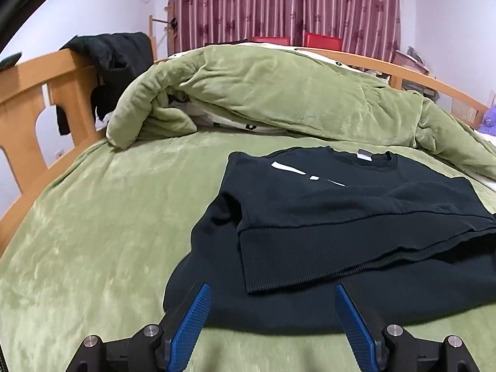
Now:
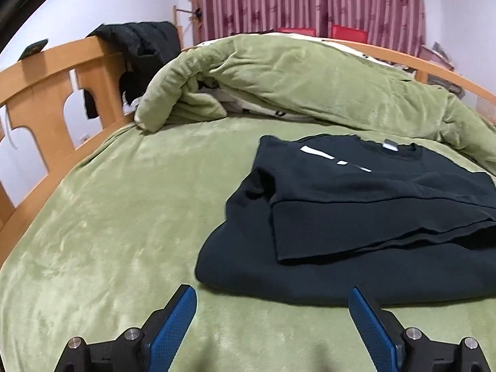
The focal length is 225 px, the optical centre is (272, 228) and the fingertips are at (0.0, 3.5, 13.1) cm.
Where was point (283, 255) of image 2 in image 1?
[253, 287]
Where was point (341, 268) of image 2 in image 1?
[315, 295]
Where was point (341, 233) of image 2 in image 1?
[313, 260]
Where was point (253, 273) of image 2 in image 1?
[222, 306]
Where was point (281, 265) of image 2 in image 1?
[251, 297]
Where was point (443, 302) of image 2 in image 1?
[425, 320]
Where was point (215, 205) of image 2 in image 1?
[183, 230]
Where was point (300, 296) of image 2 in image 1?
[273, 326]
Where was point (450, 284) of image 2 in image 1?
[432, 301]
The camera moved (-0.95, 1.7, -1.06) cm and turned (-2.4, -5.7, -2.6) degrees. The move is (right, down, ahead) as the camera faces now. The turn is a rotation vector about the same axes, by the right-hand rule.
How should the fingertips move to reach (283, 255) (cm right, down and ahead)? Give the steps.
Same point in image 1: (253, 287)
Lens distortion: too large to triangulate
Depth by eye ≈ 19.9 cm
Right of the camera = (x - centre x) · depth / focal length = (283 - 272) · 19.9 / 225 = 1.0 cm
Down from the camera = (y - centre y) · depth / focal length = (255 - 228) · 19.9 / 225 = 2.4 cm
From the fingertips = (right, down, depth) - fingertips = (1.0, 2.4, 19.9) - (0.0, 3.5, 13.1) = (1.0, -1.1, 6.8) cm
Between the fingers? no
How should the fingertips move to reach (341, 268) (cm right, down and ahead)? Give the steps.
Same point in image 1: (315, 295)
Lens distortion: small
Corrected for the turn = (315, 295) rotated by (2.4, 5.7, 2.6) degrees = (335, 289)
Parallax in y = 289 - 268 = 21 px
Pixels from centre = 289 - 228 = 61 px
Depth = (focal length · move down - pixels from centre · move ahead) / parallax = (225 · 1.7 - 61 · (-1.06)) / 21 = (382.5 - (-64.66)) / 21 = 447.16 / 21 = 21.3 cm
Right of the camera ≈ 6.8 cm
Down from the camera ≈ 4.0 cm
From the fingertips = (right, down, depth) - fingertips = (6.8, 4.0, 21.3) - (0.0, 3.5, 13.1) = (6.8, 0.5, 8.2) cm
Between the fingers? no
